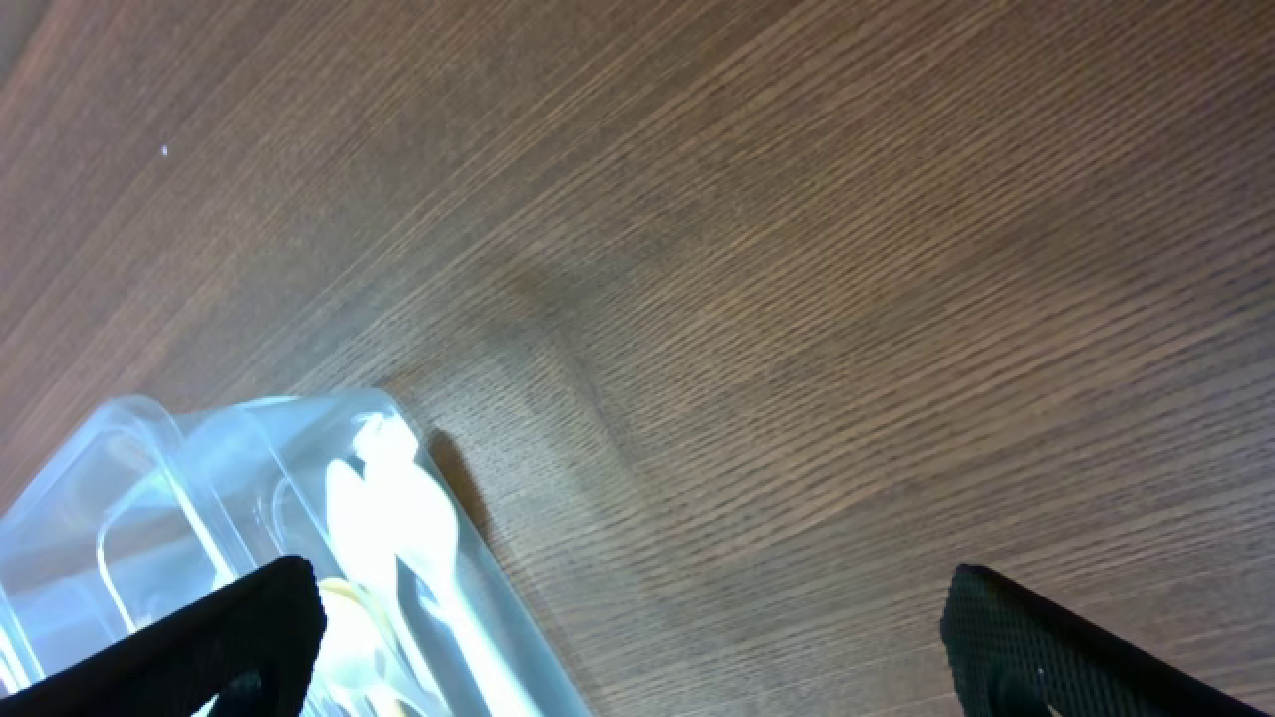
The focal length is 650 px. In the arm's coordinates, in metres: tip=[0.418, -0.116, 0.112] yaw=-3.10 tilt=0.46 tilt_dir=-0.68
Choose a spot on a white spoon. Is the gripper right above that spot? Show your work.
White spoon: at (419, 514)
Going straight down, the gripper lands at: (767, 418)
Error right in the image ≈ -0.139 m
Error up in the image ≈ -0.051 m
Image right, in the arm's axes = (cos(yaw), sin(yaw)) = (cos(-3.10), sin(-3.10)) = (-0.999, -0.042)
Image up, in the arm's axes = (-sin(yaw), cos(yaw)) = (0.042, -0.999)
Move = error right × image right + error up × image up = -0.139 × (-0.999, -0.042) + (-0.051) × (0.042, -0.999) = (0.137, 0.057) m
New position = tip + move = (0.418, -0.116) + (0.137, 0.057) = (0.555, -0.059) m
Distance to move = √(0.137² + 0.057²) = 0.148 m
Lined up (within 0.02 m)? 0.148 ≥ 0.02, so no
